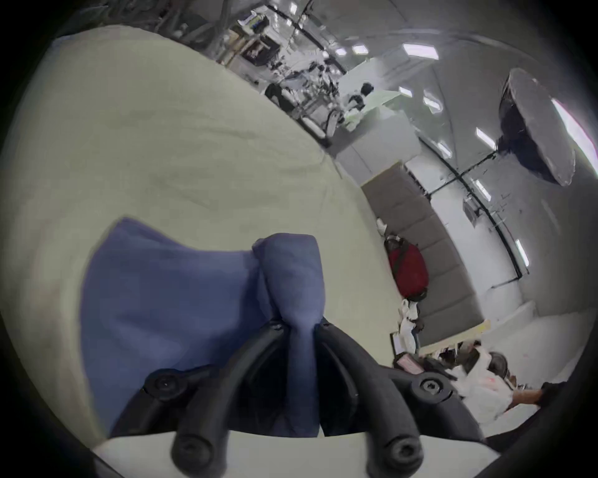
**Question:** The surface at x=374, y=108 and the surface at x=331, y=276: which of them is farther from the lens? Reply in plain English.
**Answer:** The more distant is the surface at x=374, y=108.

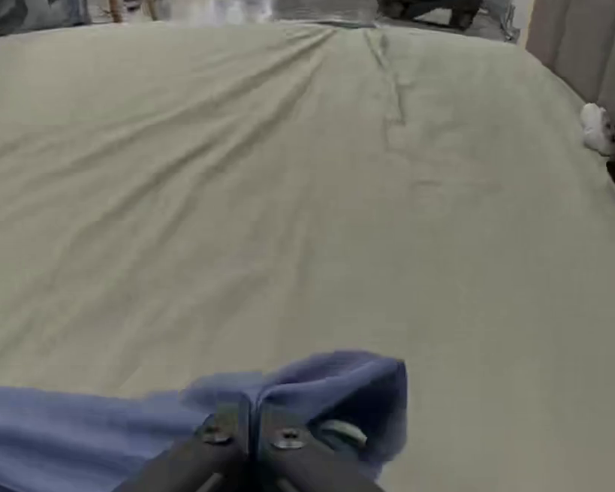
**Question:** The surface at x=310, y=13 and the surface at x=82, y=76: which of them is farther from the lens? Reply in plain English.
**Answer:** The more distant is the surface at x=310, y=13.

